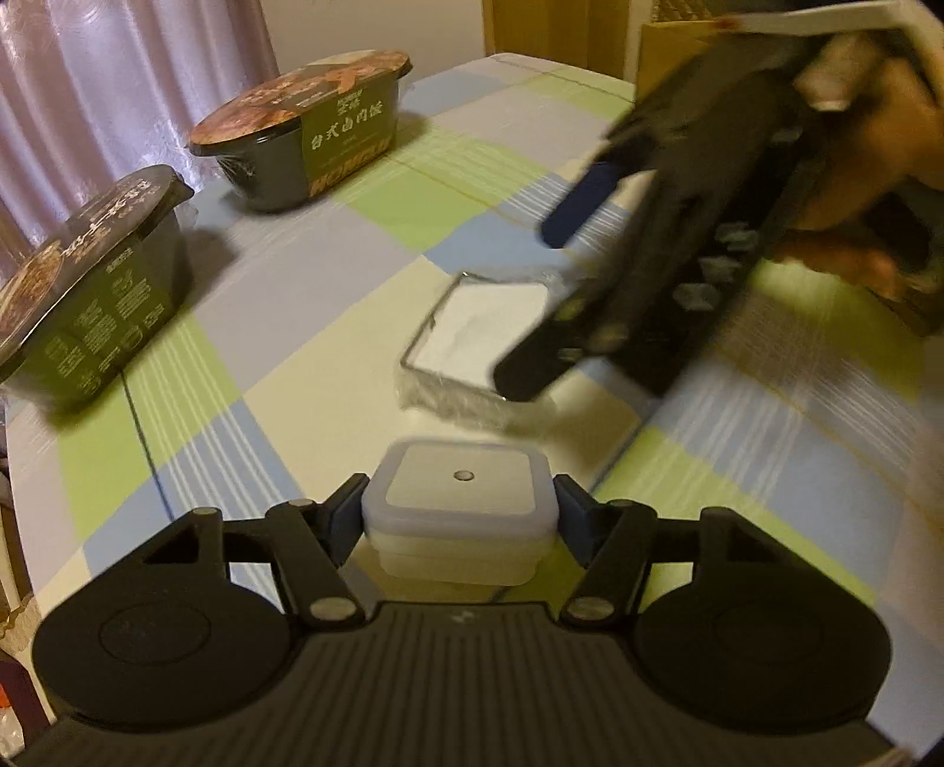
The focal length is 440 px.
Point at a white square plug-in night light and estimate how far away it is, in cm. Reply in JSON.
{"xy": [461, 490], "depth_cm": 13.1}
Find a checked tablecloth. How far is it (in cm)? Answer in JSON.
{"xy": [331, 307], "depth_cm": 25.8}
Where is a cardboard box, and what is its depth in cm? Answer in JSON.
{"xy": [667, 59], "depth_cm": 26.3}
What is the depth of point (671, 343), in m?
0.094
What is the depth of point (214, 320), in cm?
26.0
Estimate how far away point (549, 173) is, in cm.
32.9
